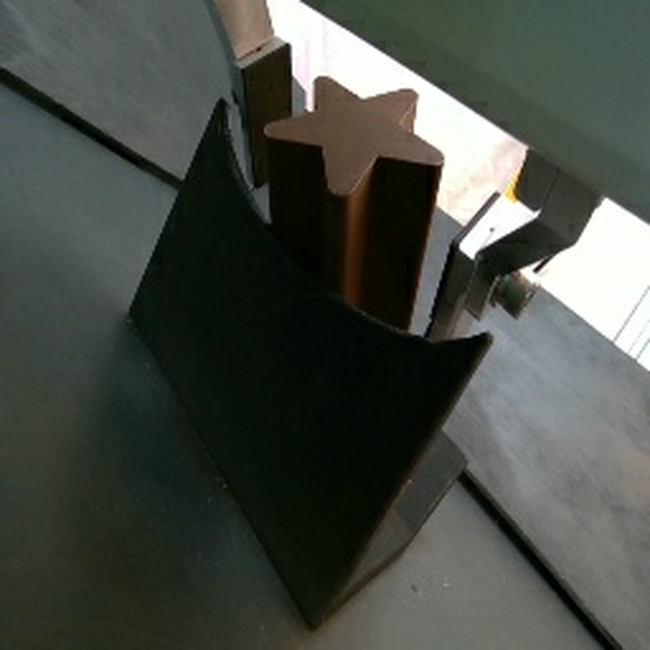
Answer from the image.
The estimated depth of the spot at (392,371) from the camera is 10.4 cm.
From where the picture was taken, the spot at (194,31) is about 41.4 cm away.
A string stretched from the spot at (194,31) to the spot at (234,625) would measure 44.5 cm.
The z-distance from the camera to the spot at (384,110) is 12.3 cm.
